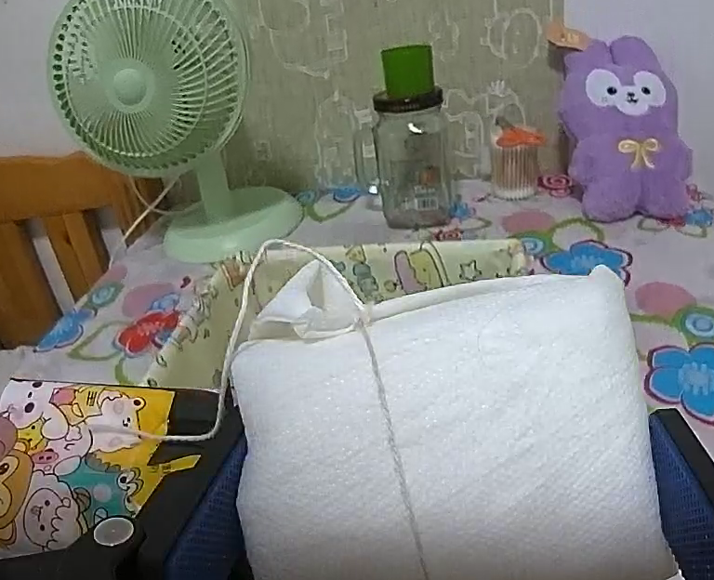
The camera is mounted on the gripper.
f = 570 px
1. Camera distance of the spot at <206, 137>?
A) 0.33 metres B) 0.52 metres C) 0.84 metres
B
2. Tell me the distance from the viewpoint to the spot at <555, 358>.
A) 0.07 metres B) 0.10 metres
B
3. Tell me the distance from the camera to the spot at <108, 216>.
A) 1.77 metres B) 8.33 metres C) 0.81 metres D) 3.84 metres
C
4. Which is at less depth: the spot at <29, 186> or the spot at <598, 16>?
A) the spot at <29, 186> B) the spot at <598, 16>
B
5. Give me the range from the camera to the spot at <483, 322>.
A) 0.07 metres B) 0.10 metres
B
6. i need the depth for the spot at <533, 216>
A) 0.58 metres B) 1.17 metres
A
